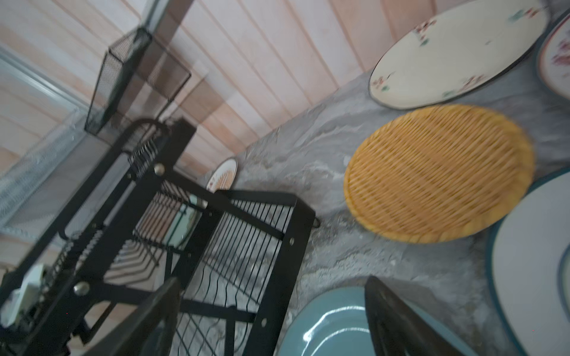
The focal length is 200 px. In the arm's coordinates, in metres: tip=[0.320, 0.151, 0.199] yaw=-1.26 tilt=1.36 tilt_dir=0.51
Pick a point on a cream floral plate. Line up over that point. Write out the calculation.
Cream floral plate: pixel (460, 48)
Going straight down, the gripper lands at: (403, 343)
Offset right in the image ~ 0.234 m
Offset up in the image ~ 0.309 m
Image right, in the arm's axes = (cos(yaw), sin(yaw)) = (cos(-1.26), sin(-1.26)) = (0.306, -0.952)
Image up, in the arm's axes = (-sin(yaw), cos(yaw)) = (0.952, 0.306)
Move = offset right * image right + offset up * image up = 0.234 * (0.306, -0.952) + 0.309 * (0.952, 0.306) = (0.366, -0.128) m
New position = tip + move = (0.320, 0.151) + (0.366, -0.128) = (0.686, 0.023) m
Length of the move = sqrt(0.366**2 + (-0.128)**2) = 0.388 m
Lined up before the move (within 0.02 m)? 0.388 >= 0.02, so no
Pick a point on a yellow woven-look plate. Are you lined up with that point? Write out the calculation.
Yellow woven-look plate: pixel (438, 174)
Going straight down, the gripper lands at: (403, 343)
Offset right in the image ~ 0.108 m
Offset up in the image ~ 0.136 m
Image right, in the arm's axes = (cos(yaw), sin(yaw)) = (cos(-1.26), sin(-1.26)) = (0.306, -0.952)
Image up, in the arm's axes = (-sin(yaw), cos(yaw)) = (0.952, 0.306)
Move = offset right * image right + offset up * image up = 0.108 * (0.306, -0.952) + 0.136 * (0.952, 0.306) = (0.163, -0.061) m
New position = tip + move = (0.320, 0.151) + (0.163, -0.061) = (0.483, 0.090) m
Length of the move = sqrt(0.163**2 + (-0.061)**2) = 0.174 m
Lined up (within 0.02 m)? 0.174 >= 0.02, so no
